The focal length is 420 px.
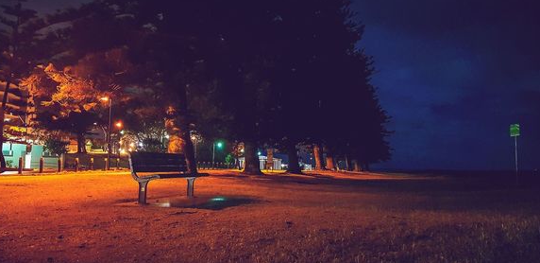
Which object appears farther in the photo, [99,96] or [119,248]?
[99,96]

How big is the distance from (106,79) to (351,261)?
1627 centimetres

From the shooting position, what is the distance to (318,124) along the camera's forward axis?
28.4 metres

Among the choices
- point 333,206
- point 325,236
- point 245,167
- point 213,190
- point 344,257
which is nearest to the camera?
point 344,257

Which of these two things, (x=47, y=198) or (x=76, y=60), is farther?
(x=76, y=60)

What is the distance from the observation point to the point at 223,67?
20.5 metres

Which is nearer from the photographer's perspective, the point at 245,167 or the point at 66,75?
the point at 66,75

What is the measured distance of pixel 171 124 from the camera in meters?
20.9

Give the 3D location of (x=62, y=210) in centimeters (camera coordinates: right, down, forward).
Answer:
(-404, 154, 822)

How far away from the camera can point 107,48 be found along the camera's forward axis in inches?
700

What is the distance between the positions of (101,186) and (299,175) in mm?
14923

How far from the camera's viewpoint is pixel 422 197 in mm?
12977

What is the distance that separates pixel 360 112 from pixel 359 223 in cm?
2674

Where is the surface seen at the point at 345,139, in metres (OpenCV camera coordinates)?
(6.38, 0.68, 35.77)

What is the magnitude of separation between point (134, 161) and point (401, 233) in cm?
616

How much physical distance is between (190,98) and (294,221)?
54.8ft

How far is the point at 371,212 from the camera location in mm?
8328

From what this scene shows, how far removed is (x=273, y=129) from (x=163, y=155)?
15.6 m

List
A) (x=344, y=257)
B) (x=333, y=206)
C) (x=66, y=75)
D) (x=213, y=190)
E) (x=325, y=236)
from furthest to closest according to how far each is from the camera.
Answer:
(x=66, y=75) → (x=213, y=190) → (x=333, y=206) → (x=325, y=236) → (x=344, y=257)

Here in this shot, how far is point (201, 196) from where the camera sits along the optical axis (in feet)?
37.8

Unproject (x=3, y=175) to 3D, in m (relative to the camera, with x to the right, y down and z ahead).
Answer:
(-13.51, 2.22, 21.35)

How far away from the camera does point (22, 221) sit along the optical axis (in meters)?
6.87

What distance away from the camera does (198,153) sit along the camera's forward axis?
59.3 meters
